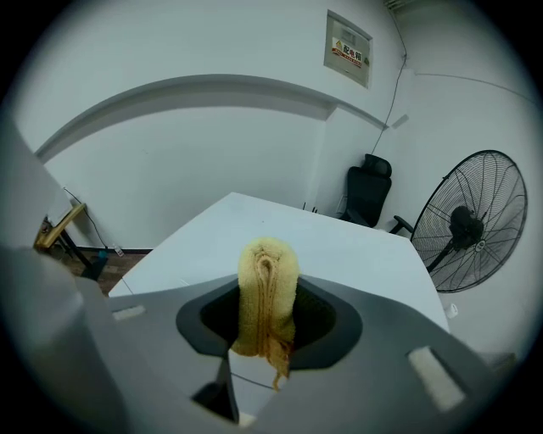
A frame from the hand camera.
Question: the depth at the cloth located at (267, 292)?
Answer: 8 cm

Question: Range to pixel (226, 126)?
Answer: 76 cm

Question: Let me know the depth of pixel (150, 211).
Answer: 92 cm

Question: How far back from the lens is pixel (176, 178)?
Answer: 85 cm

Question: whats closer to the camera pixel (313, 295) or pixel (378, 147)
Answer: pixel (313, 295)

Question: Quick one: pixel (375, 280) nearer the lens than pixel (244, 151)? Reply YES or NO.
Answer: YES

